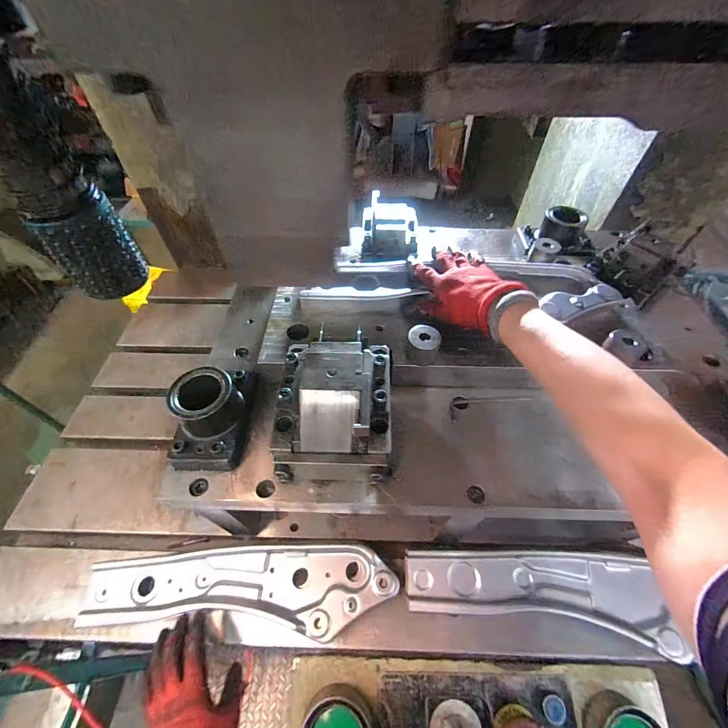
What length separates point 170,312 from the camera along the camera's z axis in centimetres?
81.3

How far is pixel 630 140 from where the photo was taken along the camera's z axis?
757 millimetres

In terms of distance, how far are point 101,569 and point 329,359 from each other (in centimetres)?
47.9

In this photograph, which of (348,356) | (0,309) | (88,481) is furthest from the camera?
(0,309)

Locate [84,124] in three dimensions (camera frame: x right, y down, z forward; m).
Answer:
(-0.168, -0.144, 0.203)

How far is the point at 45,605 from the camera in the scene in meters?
0.505

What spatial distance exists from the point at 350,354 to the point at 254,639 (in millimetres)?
448

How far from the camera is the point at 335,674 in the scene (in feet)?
1.538

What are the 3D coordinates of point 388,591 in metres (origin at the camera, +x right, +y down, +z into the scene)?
(0.035, 0.319, 0.474)

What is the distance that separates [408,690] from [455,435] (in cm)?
36.1

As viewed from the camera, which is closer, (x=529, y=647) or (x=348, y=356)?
(x=348, y=356)

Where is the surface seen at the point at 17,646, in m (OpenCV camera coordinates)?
(-0.574, 0.467, 0.560)

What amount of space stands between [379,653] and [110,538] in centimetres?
49.4

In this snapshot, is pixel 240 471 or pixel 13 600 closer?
pixel 240 471

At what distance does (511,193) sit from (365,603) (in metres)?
1.739

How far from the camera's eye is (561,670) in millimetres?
464

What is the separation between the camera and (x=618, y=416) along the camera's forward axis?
0.262 meters

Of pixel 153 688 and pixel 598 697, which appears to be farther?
pixel 598 697

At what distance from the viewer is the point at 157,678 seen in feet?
1.300

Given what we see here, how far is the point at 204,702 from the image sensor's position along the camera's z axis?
37.7 centimetres

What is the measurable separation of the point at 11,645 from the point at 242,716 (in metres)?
0.395

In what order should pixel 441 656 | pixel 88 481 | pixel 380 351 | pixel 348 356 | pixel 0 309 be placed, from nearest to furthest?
pixel 348 356
pixel 380 351
pixel 441 656
pixel 88 481
pixel 0 309

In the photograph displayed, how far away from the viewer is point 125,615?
0.485 metres
